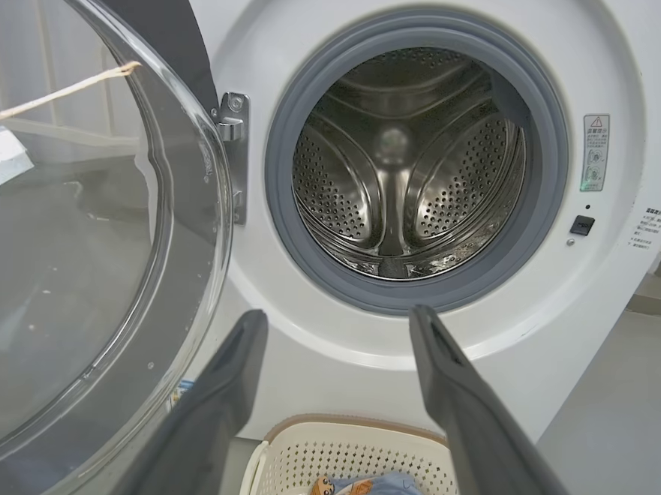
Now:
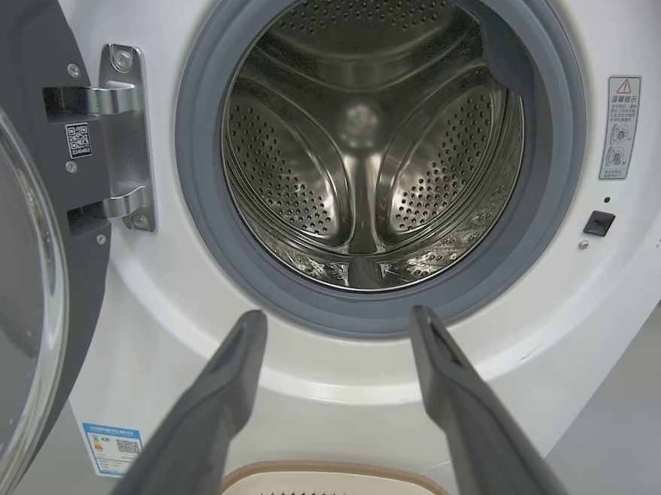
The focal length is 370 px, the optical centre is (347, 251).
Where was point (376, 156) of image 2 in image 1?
[405, 171]
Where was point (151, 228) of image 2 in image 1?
[241, 222]
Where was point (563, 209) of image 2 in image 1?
[553, 214]
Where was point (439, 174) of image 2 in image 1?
[460, 187]
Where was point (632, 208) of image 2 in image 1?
[609, 214]
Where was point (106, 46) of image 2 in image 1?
[225, 94]
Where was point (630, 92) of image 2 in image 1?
[601, 126]
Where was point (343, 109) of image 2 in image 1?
[379, 132]
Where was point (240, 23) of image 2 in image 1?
[318, 80]
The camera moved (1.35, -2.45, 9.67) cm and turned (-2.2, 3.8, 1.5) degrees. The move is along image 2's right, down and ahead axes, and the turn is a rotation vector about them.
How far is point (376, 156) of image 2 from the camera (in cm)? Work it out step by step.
In image 1: (405, 171)
Lens distortion: small
With the camera's turn undone = (405, 171) rotated by (2.2, -3.8, -1.5) degrees = (378, 156)
Disparity in x = 378 - 376 = 2 px, too small to triangulate
Depth: about 53.1 cm
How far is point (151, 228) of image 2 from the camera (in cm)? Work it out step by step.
In image 1: (241, 222)
Lens distortion: small
With the camera's turn undone = (241, 222) rotated by (2.2, -3.8, -1.5) degrees = (213, 210)
Disparity in x = 213 - 151 = 62 px
Pixels from centre = 213 - 347 = -134 px
Depth = (focal length * move right - pixels from centre * move ahead) / disparity = (370 * 1.35 - (-134) * 9.67) / 62 = (499.5 - (-1295.78)) / 62 = 1795.28 / 62 = 29.0 cm
